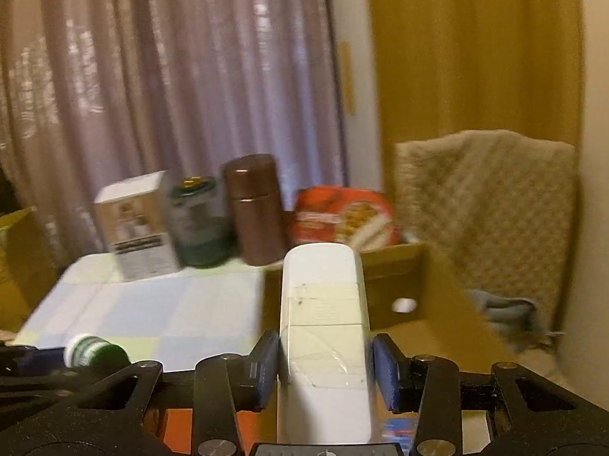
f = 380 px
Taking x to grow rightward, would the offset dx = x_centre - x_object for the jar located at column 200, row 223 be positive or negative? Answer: positive
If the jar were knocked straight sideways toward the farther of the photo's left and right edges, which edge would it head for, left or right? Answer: right
